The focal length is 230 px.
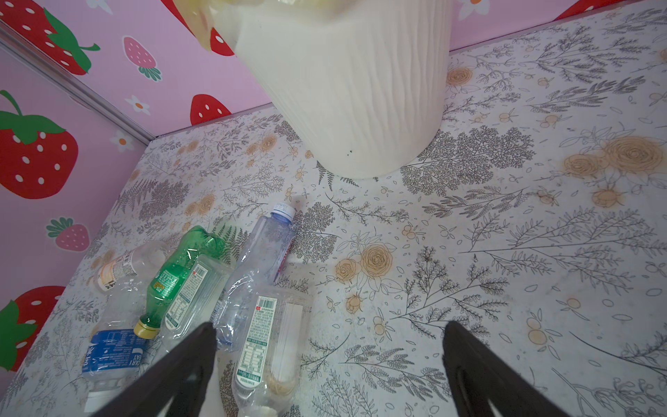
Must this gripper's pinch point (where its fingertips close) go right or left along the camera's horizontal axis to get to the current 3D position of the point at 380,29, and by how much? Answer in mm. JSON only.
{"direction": "right", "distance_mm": 40}

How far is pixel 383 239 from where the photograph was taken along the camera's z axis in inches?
11.78

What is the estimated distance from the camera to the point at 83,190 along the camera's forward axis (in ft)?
2.063

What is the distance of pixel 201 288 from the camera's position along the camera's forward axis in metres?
0.304

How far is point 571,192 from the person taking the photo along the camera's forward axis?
0.243 metres

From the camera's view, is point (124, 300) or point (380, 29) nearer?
point (380, 29)

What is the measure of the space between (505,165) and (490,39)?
26.3cm

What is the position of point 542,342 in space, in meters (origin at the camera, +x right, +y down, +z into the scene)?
(0.185, 0.113, 0.202)

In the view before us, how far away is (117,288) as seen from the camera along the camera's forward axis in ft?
1.209

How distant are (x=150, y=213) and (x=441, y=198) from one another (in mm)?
612

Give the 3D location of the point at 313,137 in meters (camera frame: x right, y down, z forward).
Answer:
(-0.021, -0.077, 0.294)

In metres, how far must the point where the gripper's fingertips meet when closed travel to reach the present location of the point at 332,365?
0.201

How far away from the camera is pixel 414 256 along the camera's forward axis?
10.81 inches

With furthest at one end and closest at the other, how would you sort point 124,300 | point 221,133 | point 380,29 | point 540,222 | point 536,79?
point 221,133, point 124,300, point 536,79, point 540,222, point 380,29

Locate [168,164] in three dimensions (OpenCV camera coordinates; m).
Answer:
(-0.427, -0.096, 0.619)

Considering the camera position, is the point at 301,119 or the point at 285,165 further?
the point at 285,165

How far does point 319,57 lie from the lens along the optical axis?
19.0 cm

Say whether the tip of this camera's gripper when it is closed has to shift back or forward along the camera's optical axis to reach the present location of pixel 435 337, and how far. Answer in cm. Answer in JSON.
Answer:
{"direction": "forward", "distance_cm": 13.8}

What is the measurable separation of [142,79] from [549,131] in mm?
825

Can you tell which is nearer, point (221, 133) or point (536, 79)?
point (536, 79)

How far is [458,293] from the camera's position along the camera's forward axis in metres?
0.242

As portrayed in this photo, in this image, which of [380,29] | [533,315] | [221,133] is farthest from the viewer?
[221,133]

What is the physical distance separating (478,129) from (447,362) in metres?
0.313

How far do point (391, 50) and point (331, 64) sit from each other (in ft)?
0.171

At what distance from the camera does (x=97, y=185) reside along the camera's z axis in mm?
656

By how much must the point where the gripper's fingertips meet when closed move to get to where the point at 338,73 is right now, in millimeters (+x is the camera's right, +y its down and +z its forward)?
(9, -156, 109)

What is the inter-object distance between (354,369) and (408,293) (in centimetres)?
9.4
